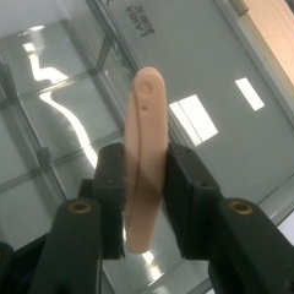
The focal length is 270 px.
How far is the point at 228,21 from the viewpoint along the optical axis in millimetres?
235

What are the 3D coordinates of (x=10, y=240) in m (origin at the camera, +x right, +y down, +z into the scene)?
(-0.078, 0.054, 0.144)

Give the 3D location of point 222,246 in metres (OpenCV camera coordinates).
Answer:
(0.018, 0.025, 0.068)

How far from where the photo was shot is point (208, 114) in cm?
20.7

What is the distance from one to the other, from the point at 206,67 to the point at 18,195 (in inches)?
6.55

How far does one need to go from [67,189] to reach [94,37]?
0.366 ft

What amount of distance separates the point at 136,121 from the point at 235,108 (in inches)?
5.95

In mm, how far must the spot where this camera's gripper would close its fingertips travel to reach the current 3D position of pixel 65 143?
75

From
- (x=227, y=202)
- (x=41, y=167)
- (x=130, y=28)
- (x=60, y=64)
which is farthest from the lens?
(x=130, y=28)

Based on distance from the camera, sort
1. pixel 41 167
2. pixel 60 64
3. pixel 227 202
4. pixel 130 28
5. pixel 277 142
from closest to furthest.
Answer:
pixel 227 202 < pixel 41 167 < pixel 60 64 < pixel 130 28 < pixel 277 142

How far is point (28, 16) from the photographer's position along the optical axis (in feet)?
0.588

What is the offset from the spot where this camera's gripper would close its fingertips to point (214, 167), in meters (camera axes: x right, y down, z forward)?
(0.051, 0.008, 0.086)

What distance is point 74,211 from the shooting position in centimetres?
6.5

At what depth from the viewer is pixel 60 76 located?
17.7 cm

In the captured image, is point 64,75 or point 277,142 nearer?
point 64,75

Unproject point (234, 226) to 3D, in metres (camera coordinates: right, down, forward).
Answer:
(0.020, 0.018, 0.063)

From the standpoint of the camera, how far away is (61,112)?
17.2cm

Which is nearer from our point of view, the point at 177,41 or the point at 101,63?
the point at 101,63

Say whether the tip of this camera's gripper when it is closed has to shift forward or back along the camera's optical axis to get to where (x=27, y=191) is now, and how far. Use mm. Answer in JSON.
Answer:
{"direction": "forward", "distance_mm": 41}

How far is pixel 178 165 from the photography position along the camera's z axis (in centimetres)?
8.2

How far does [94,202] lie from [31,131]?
113mm

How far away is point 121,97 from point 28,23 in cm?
8.3

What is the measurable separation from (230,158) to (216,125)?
27 millimetres

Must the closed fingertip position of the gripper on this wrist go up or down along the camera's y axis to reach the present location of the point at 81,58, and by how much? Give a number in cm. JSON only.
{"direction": "up", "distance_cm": 7.0}

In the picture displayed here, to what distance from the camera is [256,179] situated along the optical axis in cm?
20.6

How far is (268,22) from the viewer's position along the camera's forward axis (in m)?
0.286

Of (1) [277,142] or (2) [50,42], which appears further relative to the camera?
(1) [277,142]
